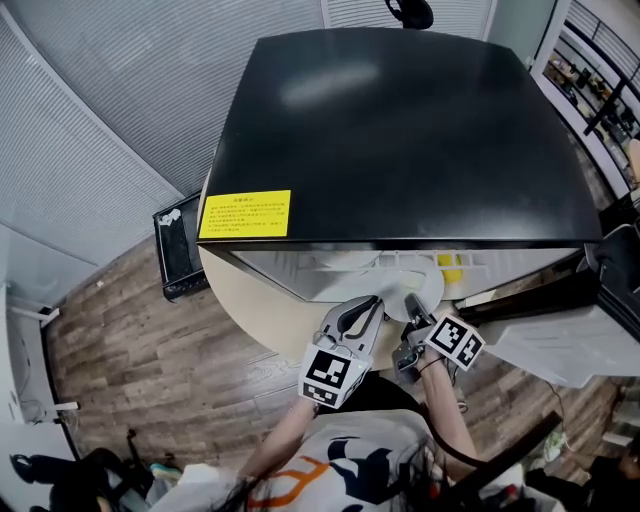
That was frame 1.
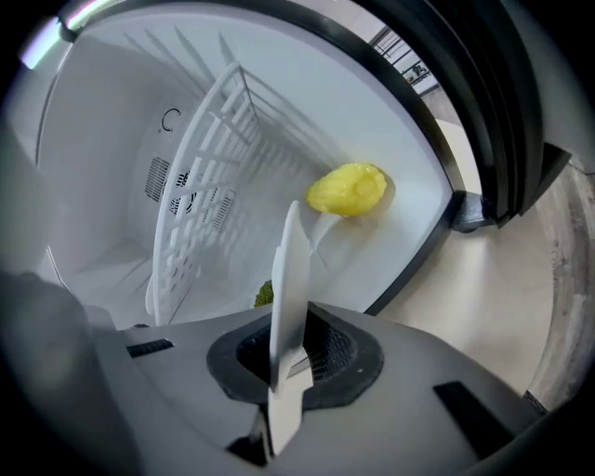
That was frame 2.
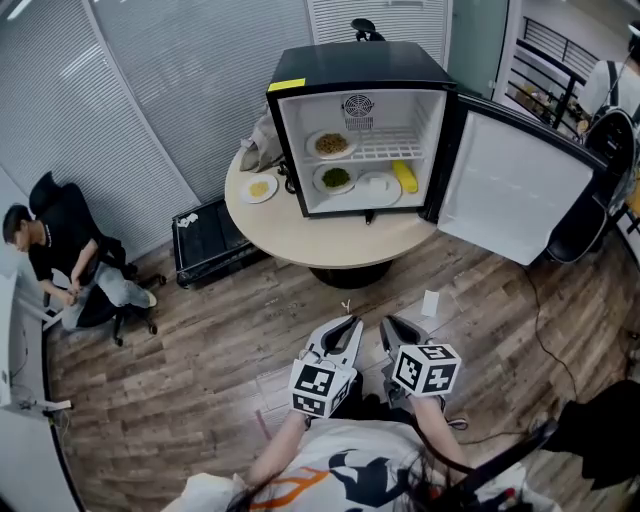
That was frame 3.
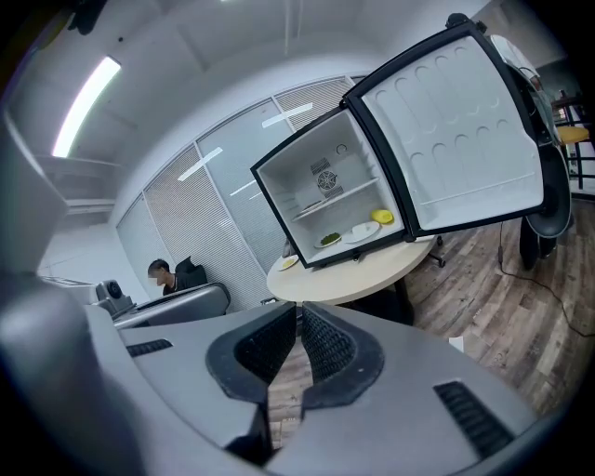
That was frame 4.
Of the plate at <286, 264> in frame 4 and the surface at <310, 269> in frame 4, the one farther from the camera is the plate at <286, 264> in frame 4.
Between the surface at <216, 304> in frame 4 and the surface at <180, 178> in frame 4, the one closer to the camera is the surface at <216, 304> in frame 4.
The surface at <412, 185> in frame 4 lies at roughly 27.5 cm from the camera.
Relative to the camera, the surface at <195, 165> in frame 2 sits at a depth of 10.1 cm.
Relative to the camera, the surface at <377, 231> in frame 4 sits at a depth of 45.2 cm.
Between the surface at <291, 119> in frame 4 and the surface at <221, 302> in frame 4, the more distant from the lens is the surface at <291, 119> in frame 4.
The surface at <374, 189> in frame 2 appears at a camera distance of 10.3 cm.
